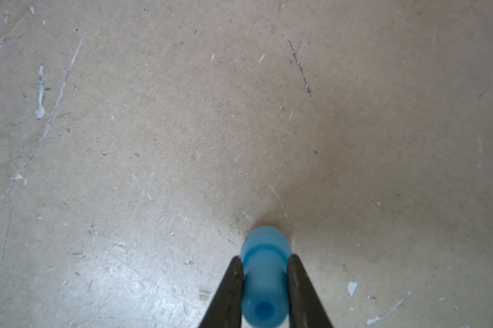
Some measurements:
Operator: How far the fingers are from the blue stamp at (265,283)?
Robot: My estimate: 15 millimetres.
